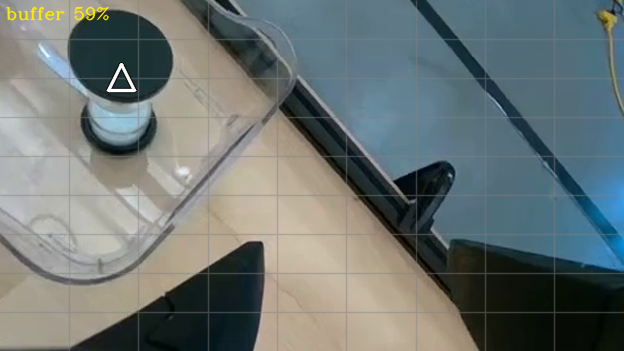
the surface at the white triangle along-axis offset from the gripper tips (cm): 11.4
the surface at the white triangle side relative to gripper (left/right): left
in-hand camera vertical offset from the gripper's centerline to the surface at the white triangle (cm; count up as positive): 3.3
